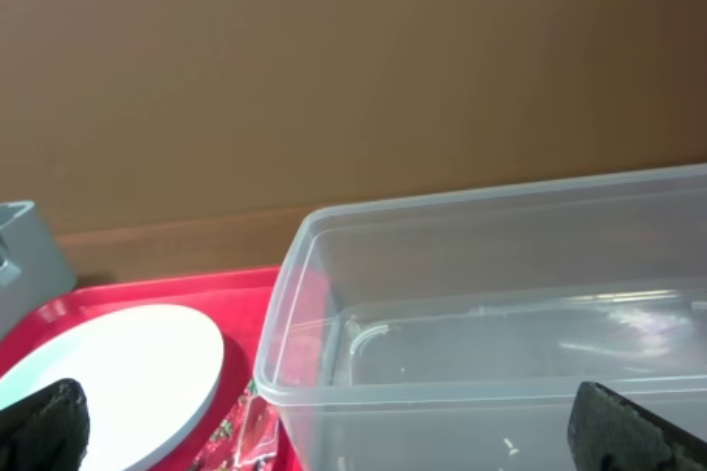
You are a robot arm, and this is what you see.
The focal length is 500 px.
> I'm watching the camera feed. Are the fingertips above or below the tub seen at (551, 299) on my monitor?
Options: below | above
below
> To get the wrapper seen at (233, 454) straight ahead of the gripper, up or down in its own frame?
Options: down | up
down
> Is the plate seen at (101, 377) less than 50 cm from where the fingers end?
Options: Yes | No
Yes
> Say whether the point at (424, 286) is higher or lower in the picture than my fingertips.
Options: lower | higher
higher
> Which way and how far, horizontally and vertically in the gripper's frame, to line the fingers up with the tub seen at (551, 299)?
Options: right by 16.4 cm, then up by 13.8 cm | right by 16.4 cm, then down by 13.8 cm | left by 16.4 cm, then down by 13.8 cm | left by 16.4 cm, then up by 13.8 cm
right by 16.4 cm, then down by 13.8 cm
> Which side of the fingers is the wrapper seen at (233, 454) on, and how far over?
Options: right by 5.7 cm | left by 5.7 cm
left by 5.7 cm
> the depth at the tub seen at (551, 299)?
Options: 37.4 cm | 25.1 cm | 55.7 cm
37.4 cm
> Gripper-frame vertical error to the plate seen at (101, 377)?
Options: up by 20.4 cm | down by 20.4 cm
down by 20.4 cm
